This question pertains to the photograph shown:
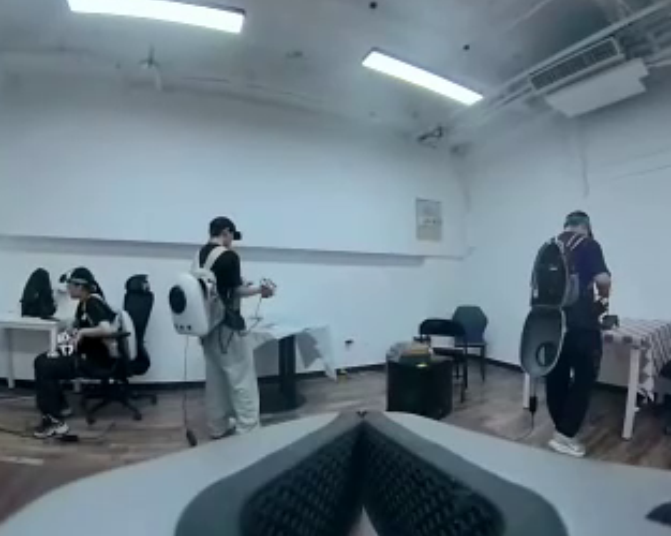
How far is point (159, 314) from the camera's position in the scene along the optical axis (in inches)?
131.76

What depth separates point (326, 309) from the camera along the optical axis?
4.105 meters

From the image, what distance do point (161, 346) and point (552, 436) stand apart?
3844 millimetres

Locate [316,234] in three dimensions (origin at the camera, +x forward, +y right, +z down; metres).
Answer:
(4.015, -0.242, -0.413)

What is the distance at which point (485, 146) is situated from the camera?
14.495 feet

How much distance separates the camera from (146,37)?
2.658m

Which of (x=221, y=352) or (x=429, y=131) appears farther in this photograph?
(x=429, y=131)

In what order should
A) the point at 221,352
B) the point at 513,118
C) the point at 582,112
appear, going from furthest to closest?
1. the point at 513,118
2. the point at 582,112
3. the point at 221,352

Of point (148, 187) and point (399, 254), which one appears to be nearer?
point (148, 187)

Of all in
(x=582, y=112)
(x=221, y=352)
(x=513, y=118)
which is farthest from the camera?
(x=513, y=118)

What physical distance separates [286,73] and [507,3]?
2.523 meters

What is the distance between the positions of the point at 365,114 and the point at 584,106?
2.641 metres

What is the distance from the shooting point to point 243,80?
334.9 centimetres

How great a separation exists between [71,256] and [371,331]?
12.125 feet

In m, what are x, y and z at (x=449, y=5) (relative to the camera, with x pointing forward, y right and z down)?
(2.359, 1.021, -2.431)

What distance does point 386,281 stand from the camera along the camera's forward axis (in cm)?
442.2

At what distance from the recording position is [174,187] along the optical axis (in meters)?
3.386

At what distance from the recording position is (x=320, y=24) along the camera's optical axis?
272.8 cm

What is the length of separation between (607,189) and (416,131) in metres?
2.659

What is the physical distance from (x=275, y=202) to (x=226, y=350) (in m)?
2.088

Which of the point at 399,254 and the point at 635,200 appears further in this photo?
the point at 399,254

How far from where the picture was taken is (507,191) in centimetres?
410.3

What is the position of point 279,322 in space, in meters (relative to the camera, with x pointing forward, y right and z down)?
(3.317, -0.574, 0.565)
